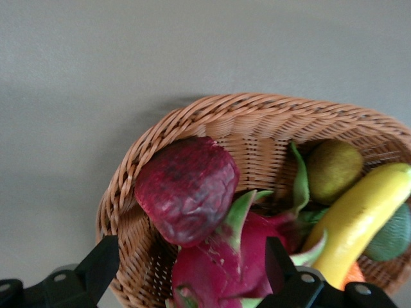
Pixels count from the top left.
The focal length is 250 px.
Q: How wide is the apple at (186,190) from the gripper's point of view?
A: 0.073 m
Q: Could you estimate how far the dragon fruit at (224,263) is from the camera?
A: 0.181 m
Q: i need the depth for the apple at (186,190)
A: 0.165 m
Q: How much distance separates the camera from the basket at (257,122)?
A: 0.222 m
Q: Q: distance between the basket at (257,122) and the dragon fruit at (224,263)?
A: 0.120 m
